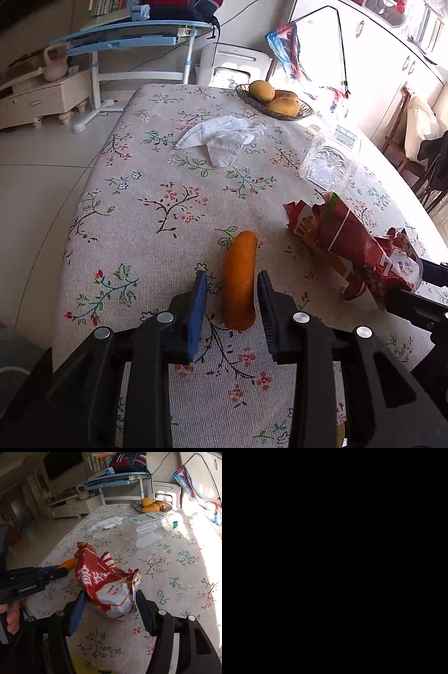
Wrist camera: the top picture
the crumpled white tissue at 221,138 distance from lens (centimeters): 21.2
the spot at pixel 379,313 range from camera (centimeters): 13.1
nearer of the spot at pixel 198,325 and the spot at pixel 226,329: spot at pixel 198,325
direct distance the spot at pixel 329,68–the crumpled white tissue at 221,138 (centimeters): 110.6
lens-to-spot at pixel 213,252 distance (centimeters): 14.3
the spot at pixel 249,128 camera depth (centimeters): 25.0
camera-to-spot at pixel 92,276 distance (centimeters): 11.2
